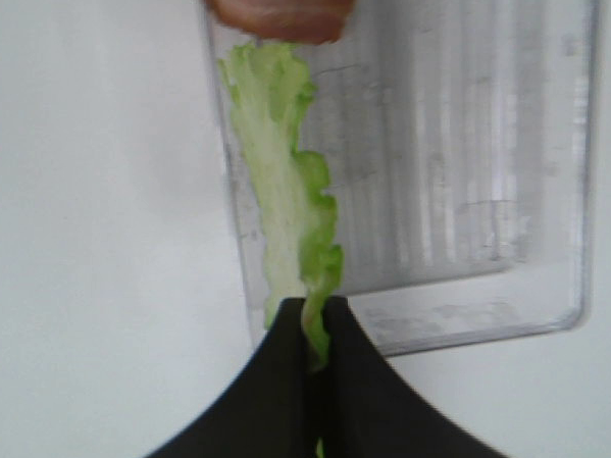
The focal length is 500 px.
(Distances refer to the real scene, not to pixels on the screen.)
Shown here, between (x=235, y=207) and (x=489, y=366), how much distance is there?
15.2cm

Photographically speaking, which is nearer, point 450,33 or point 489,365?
point 450,33

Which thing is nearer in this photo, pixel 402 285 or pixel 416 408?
pixel 416 408

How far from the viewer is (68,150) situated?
224 millimetres

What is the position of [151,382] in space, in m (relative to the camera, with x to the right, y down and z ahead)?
(-0.076, 0.075, 0.256)

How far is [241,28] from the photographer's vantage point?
203 millimetres

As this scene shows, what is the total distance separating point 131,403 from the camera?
258 mm

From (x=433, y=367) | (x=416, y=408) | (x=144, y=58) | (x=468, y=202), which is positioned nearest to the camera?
(x=416, y=408)

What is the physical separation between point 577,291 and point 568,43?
0.12 meters

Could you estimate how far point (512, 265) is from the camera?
24.8cm

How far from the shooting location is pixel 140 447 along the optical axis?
26.5 cm

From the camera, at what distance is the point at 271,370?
0.09 meters

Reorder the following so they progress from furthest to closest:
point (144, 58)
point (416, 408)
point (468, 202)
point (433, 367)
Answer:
point (433, 367)
point (468, 202)
point (144, 58)
point (416, 408)

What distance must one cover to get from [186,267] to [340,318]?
0.494 feet

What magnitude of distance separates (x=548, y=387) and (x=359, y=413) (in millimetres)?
233

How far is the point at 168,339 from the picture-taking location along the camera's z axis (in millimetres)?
251

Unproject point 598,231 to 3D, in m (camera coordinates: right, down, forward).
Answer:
(0.142, 0.001, 0.245)

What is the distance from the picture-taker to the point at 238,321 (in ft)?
0.82

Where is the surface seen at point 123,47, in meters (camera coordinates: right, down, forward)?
(-0.077, -0.077, 0.213)

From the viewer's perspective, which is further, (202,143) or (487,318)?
(487,318)

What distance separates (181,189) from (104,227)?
0.131ft

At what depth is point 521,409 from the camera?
0.884ft

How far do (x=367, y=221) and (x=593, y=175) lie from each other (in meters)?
0.11
